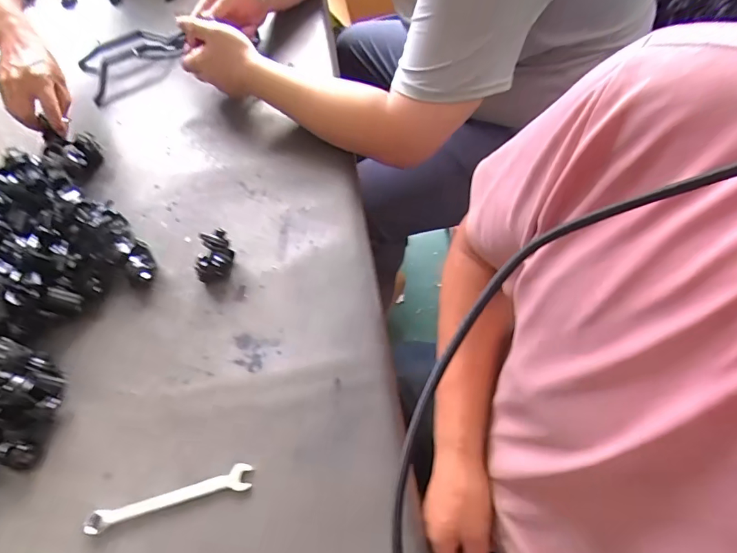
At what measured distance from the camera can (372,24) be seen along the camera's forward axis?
1117 mm

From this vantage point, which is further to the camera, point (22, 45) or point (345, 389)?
point (22, 45)

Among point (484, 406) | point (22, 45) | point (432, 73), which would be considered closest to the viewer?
point (484, 406)

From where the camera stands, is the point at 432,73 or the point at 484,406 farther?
the point at 432,73

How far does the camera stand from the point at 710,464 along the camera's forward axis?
219 mm

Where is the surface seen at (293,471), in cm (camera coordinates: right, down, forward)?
(-7.9, 20.5, 47.7)

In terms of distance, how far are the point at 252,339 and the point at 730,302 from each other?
46.3 cm

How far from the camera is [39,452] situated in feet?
1.615

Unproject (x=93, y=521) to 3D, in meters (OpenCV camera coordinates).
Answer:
(-0.278, 0.247, 0.459)

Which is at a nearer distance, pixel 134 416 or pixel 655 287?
pixel 655 287

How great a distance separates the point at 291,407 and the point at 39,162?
1.643 ft

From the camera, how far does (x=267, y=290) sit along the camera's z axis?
1.890 ft

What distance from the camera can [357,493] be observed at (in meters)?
0.470

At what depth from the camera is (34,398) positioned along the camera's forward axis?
49.9 cm

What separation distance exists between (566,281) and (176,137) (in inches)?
25.22

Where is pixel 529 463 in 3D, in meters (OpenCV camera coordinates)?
(0.129, 0.150, 0.365)

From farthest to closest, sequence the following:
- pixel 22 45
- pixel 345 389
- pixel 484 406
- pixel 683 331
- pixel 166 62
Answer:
1. pixel 166 62
2. pixel 22 45
3. pixel 345 389
4. pixel 484 406
5. pixel 683 331

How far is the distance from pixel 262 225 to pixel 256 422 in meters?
0.264

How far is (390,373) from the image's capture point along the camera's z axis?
52.3 cm

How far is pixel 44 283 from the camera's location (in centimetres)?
54.6

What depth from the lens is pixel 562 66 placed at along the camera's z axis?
2.261 ft

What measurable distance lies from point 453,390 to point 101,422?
1.278 feet

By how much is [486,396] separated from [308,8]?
745 mm
